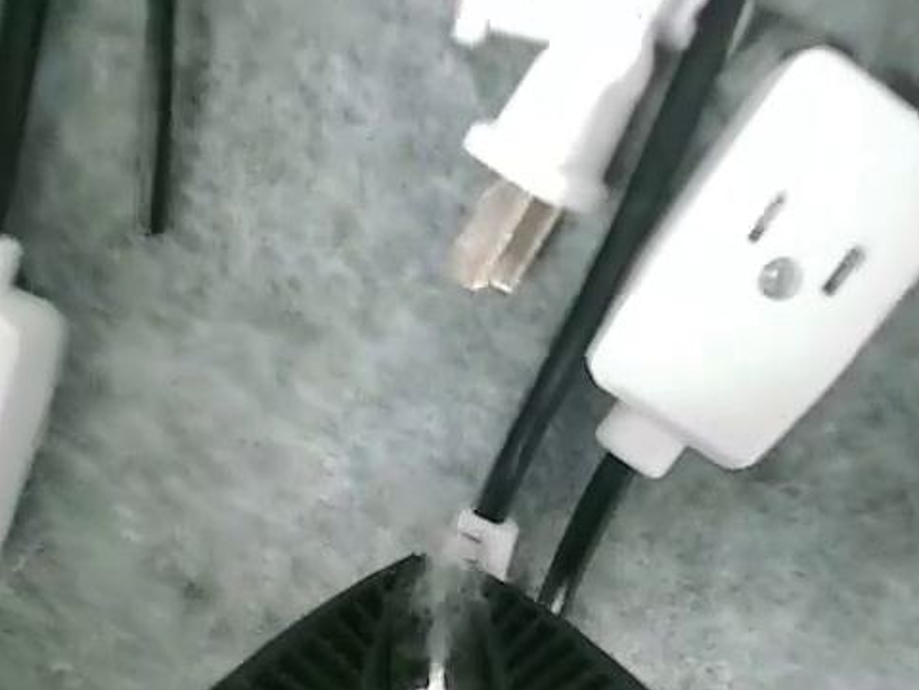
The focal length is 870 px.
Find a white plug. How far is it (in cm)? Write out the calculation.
Pixel: (829, 194)
Endpoints: (675, 208), (854, 354)
Size in pixels = sqrt((854 - 675)^2 + (354 - 208)^2) = 231 px
Actual size ≈ 3.2 cm
Distance from the camera = focal length * actual size / size in pixels = 870 * 3.2 / 231 = 12.1 cm
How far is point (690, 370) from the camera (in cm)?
12.4
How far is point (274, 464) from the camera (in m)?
0.15
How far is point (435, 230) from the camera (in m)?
0.14
